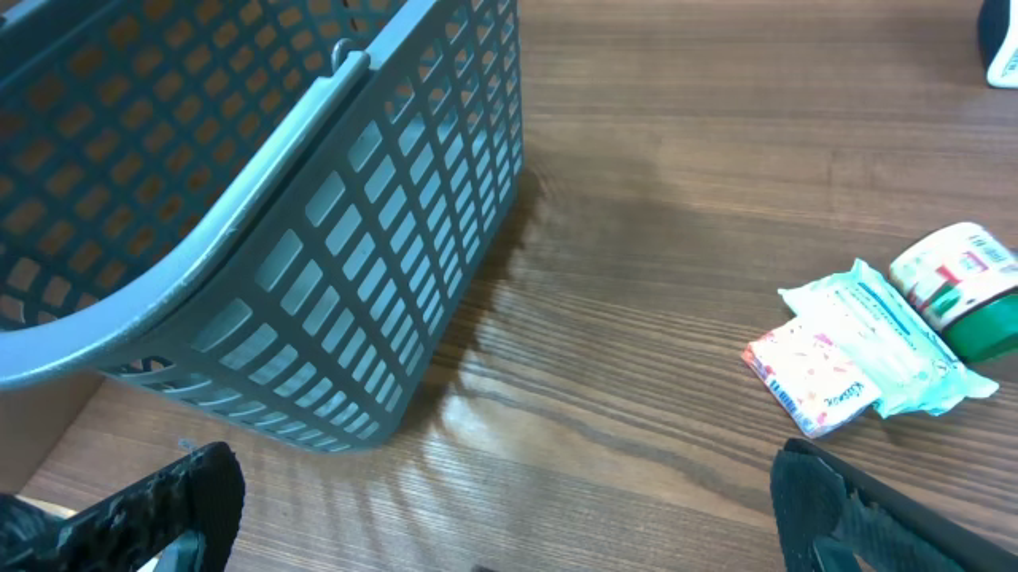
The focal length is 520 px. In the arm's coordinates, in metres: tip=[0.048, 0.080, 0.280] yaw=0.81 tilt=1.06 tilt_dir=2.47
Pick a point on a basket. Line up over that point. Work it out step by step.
Basket: pixel (318, 207)
Where the gripper would land: below the picture
Offset right in the picture: about -0.097 m
Offset up in the picture: about 0.134 m
Picture right, in the arm's axes = (cos(yaw), sin(yaw)) = (cos(0.81), sin(0.81)) = (0.689, 0.724)
Picture up, in the arm's axes = (-sin(yaw), cos(yaw)) = (-0.724, 0.689)
Move = offset right * picture right + offset up * picture up = -0.097 * (0.689, 0.724) + 0.134 * (-0.724, 0.689) = (-0.164, 0.022) m
Target = tip + move = (0.048, 0.080) + (-0.164, 0.022) = (-0.116, 0.102) m
Length of the move = sqrt((-0.164)^2 + 0.022^2) = 0.165 m
Lined up to begin with (within 0.02 m)? 0.165 >= 0.02, so no
